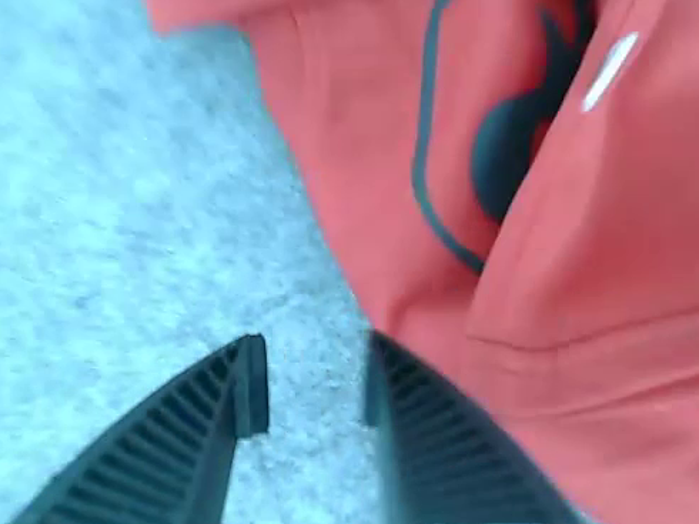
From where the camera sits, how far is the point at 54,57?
0.176 metres

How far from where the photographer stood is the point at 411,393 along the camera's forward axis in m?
0.115

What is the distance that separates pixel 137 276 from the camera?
0.206 meters

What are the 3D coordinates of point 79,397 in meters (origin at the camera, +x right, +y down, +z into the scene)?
(-0.093, 0.047, 0.219)

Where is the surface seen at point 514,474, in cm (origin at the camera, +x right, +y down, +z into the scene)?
(2.3, 3.0, 9.5)

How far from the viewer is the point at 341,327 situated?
0.216 meters

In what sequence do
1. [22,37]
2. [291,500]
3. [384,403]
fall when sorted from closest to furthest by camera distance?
[384,403] → [22,37] → [291,500]

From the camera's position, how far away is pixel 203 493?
0.313 feet

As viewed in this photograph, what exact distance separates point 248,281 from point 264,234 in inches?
0.66

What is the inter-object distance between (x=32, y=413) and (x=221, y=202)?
102mm

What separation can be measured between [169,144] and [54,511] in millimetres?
128

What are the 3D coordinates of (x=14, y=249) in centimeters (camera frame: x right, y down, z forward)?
(-10.6, -0.4, 19.9)

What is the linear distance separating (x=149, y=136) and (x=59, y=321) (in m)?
0.071

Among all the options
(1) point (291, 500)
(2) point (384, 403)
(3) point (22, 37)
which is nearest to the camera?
(2) point (384, 403)

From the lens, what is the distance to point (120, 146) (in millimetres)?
189

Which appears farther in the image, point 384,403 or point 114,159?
point 114,159

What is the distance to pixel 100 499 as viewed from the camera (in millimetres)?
86

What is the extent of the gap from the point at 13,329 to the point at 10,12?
0.330ft

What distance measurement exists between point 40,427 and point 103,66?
127 millimetres

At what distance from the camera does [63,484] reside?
0.088 meters

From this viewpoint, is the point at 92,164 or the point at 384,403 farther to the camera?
the point at 92,164

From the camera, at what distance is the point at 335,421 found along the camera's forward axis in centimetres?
22.8

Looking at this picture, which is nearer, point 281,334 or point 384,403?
point 384,403
